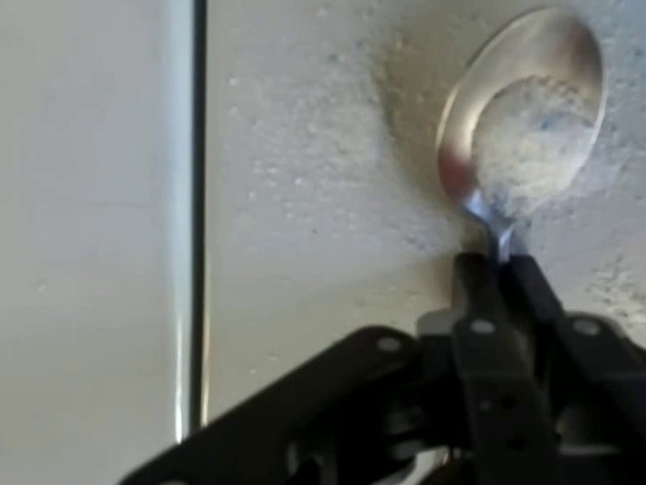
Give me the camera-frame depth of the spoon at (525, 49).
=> Approximately 14.2 centimetres.
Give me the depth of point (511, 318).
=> Approximately 14.7 centimetres.
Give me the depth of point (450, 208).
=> Approximately 16.3 centimetres.
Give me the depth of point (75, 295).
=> Approximately 17.7 centimetres.
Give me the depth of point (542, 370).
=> Approximately 13.2 centimetres.
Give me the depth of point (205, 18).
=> Approximately 14.5 centimetres.
